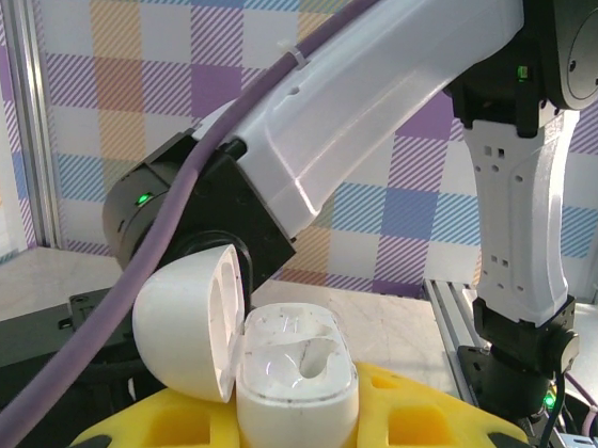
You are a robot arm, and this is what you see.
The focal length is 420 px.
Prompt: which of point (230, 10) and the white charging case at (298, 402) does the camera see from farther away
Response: point (230, 10)

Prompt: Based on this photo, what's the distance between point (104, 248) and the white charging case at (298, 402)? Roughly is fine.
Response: 86 centimeters

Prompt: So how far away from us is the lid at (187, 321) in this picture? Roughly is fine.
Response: 7 centimeters

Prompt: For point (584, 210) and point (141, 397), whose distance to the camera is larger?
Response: point (584, 210)

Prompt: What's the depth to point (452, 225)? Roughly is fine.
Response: 73 centimeters

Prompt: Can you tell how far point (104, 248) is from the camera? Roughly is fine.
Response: 83 centimeters

